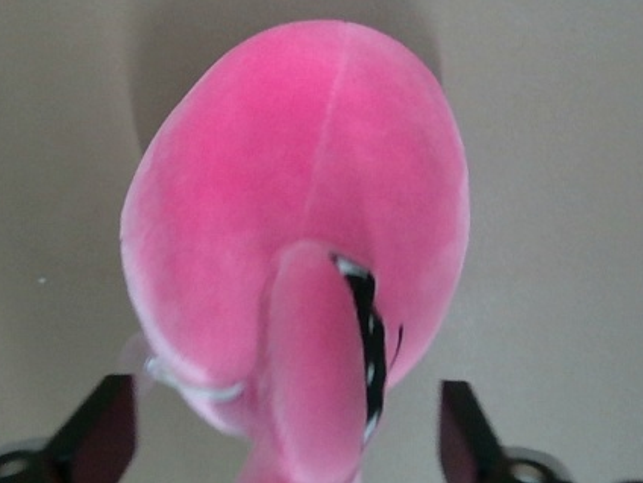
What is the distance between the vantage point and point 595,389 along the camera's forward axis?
0.352 metres

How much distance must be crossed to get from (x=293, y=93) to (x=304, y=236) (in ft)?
0.170

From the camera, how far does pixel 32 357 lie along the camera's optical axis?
384mm

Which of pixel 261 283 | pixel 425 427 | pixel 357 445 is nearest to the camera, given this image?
pixel 357 445

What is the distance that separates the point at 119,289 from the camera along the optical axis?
35.1 cm

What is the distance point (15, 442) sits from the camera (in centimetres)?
42.4

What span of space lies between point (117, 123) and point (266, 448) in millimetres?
190

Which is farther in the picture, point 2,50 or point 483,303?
point 483,303

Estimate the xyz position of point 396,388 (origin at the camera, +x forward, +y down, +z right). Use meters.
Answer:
(0.367, 0.089, 0.046)

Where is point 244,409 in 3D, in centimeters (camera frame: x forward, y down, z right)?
(19.9, 5.5, -2.5)

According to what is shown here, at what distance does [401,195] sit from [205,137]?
0.068 meters

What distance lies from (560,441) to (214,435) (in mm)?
222

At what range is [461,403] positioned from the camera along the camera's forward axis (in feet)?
0.459

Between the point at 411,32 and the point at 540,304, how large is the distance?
0.543ft

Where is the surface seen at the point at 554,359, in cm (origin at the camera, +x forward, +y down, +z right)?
(34.4, 6.8, 13.5)

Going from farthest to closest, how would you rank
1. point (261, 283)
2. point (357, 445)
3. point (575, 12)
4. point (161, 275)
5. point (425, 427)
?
point (425, 427) > point (575, 12) > point (161, 275) > point (261, 283) > point (357, 445)

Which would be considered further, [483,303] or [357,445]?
[483,303]

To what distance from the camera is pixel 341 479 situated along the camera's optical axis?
16.1 cm

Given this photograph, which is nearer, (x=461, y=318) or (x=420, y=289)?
(x=420, y=289)

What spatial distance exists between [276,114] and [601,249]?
0.205 meters

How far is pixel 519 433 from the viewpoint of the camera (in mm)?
374

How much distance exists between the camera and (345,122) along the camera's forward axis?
0.191 m

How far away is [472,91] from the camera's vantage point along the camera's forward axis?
27.5cm
